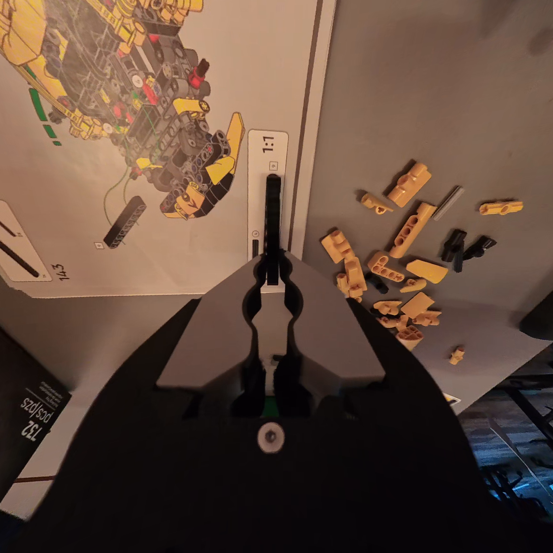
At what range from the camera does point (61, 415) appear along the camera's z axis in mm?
263

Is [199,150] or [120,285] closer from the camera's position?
[199,150]

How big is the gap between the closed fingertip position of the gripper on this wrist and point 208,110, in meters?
0.084

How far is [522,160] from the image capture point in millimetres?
143

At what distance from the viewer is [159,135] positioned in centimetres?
11.5

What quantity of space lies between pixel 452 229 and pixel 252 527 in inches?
7.88

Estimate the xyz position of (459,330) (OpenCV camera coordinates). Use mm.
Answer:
(191, 56, 242)

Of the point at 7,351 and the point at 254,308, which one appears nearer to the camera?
the point at 254,308

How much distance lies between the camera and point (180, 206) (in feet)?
0.450

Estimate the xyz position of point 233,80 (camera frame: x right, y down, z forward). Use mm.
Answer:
(-19, -89, 105)

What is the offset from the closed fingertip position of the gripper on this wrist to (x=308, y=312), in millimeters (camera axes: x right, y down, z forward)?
(12, 28, -64)

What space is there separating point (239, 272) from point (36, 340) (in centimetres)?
20.5

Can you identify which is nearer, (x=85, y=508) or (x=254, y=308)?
(x=85, y=508)

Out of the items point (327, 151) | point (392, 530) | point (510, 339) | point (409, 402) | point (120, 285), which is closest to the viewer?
point (392, 530)

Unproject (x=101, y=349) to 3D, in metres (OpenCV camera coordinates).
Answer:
(-0.156, 0.065, 0.206)

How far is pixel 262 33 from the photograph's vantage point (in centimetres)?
9.6

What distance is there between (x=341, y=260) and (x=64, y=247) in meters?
0.184

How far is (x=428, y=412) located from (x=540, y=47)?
17.8 centimetres

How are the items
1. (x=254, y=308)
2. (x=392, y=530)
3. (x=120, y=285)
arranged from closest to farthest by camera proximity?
(x=392, y=530)
(x=254, y=308)
(x=120, y=285)

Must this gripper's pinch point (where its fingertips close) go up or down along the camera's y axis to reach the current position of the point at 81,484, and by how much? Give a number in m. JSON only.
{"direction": "down", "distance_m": 0.056}

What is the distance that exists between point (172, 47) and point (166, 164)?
0.154 ft

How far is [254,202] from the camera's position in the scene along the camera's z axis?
0.459 ft

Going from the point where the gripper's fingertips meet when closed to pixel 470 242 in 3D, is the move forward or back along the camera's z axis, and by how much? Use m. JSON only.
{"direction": "forward", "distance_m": 0.024}

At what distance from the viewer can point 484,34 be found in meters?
0.107

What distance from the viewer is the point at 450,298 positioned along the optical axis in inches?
8.35

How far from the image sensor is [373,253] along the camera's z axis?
0.175 m

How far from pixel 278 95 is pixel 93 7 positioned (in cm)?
7.5
